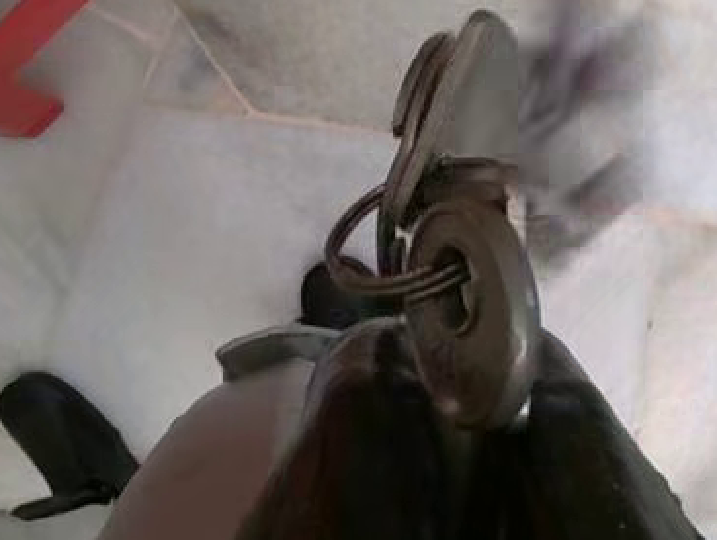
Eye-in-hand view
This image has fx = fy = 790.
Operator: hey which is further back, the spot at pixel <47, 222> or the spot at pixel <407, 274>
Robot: the spot at pixel <47, 222>
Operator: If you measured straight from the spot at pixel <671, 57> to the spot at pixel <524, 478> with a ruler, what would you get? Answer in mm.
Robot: 618mm
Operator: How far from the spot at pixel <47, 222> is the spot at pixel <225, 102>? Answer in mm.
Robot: 177mm
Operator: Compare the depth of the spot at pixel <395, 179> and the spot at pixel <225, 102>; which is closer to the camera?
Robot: the spot at pixel <395, 179>
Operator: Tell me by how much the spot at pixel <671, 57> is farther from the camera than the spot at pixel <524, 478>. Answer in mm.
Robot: 545mm
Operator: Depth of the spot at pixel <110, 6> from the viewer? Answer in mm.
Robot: 622mm
